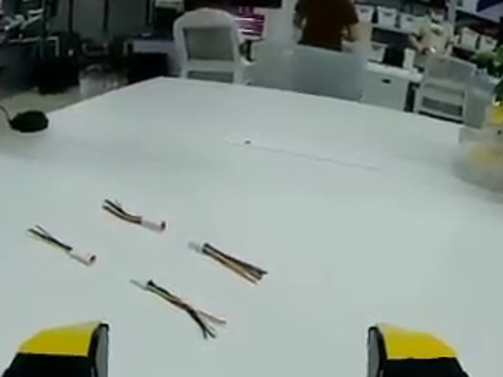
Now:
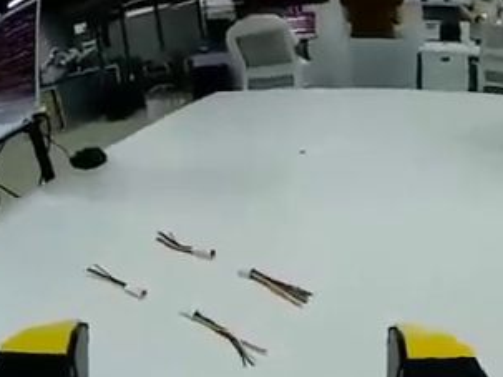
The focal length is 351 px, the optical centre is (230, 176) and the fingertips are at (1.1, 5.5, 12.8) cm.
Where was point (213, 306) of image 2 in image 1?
[166, 276]
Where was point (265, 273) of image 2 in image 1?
[218, 248]
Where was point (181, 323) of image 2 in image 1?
[133, 291]
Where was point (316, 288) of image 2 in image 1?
[269, 267]
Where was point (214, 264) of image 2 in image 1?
[165, 236]
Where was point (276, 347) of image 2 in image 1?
[234, 321]
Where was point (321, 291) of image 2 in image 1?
[274, 270]
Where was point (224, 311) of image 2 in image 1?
[178, 282]
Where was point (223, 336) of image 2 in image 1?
[179, 307]
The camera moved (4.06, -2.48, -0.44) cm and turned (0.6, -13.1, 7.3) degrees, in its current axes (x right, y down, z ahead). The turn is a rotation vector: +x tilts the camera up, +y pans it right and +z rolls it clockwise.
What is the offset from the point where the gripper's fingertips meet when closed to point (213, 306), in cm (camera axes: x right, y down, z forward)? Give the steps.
Match in image 1: (166, 276)
Lens distortion: small
Corrected for the turn = (166, 276) rotated by (-0.6, 13.1, -7.3) degrees = (260, 281)
Shift in x = 260 - 213 = 47 px
Pixels from centre = 260 - 230 = 30 px
Depth = (focal length * move right - pixels from centre * move ahead) / shift = (351 * 4.06 - 30 * (-0.44)) / 47 = (1425.06 - (-13.2)) / 47 = 1438.26 / 47 = 30.6 cm
Right of the camera ~ -1.6 cm
Down from the camera ~ 11.9 cm
From the fingertips = (right, down, depth) - fingertips = (-1.6, 11.9, 30.6) - (1.1, 5.5, 12.8) = (-2.7, 6.4, 17.8) cm
If I closed now, would that point be between the fingertips? no
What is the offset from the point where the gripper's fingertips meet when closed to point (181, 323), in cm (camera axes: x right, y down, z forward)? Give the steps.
Match in image 1: (133, 291)
Lens distortion: noticeable, but triangulation still works here
Corrected for the turn = (133, 291) rotated by (-0.6, 13.1, -7.3) degrees = (230, 298)
Shift in x = 230 - 181 = 49 px
Pixels from centre = 230 - 230 = 0 px
Depth = (focal length * move right - pixels from centre * move ahead) / shift = (351 * 4.06 - 0 * (-0.44)) / 49 = (1425.06 - 0) / 49 = 1425.06 / 49 = 29.1 cm
Right of the camera ~ -4.4 cm
Down from the camera ~ 13.1 cm
From the fingertips = (right, down, depth) - fingertips = (-4.4, 13.1, 29.1) - (1.1, 5.5, 12.8) = (-5.5, 7.6, 16.3) cm
If I closed now, would that point be between the fingertips? no
